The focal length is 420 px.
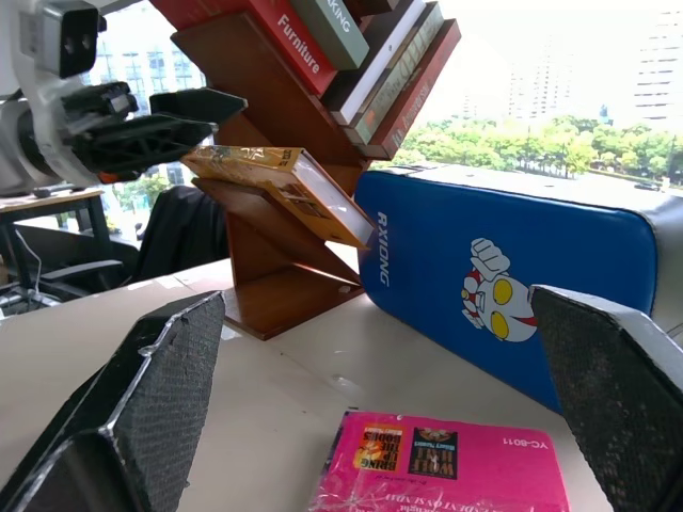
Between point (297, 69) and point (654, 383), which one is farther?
point (297, 69)

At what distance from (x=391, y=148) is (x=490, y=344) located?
0.861 ft

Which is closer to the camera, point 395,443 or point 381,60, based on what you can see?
point 395,443

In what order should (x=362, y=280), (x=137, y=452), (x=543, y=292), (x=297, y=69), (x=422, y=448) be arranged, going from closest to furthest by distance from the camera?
1. (x=137, y=452)
2. (x=543, y=292)
3. (x=422, y=448)
4. (x=297, y=69)
5. (x=362, y=280)

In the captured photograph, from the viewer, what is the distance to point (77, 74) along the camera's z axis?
1.003 feet

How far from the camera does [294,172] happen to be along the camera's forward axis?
0.367 m

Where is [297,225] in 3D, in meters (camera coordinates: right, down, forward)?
(-0.044, -0.036, 0.492)

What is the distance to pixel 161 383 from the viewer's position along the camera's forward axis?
6.8cm

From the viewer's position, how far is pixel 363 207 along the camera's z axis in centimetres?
50.2

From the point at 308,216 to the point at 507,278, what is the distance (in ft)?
0.687

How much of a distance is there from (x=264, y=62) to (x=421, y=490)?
0.404 meters

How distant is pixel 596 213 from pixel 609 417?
25.1 cm

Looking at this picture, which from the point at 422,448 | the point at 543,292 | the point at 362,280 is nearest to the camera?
the point at 543,292

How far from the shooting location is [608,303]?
3.14 inches

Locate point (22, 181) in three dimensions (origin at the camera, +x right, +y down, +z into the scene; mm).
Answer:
(-252, -61, 337)

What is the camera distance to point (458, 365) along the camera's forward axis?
0.392m

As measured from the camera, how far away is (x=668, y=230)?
265 millimetres

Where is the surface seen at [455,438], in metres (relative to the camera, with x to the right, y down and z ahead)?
(0.079, 0.121, 0.279)

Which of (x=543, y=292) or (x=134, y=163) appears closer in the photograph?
(x=543, y=292)

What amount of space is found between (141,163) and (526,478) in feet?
1.064

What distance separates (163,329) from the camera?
7.3cm

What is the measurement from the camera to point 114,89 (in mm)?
299

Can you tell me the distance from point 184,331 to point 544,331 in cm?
7.8
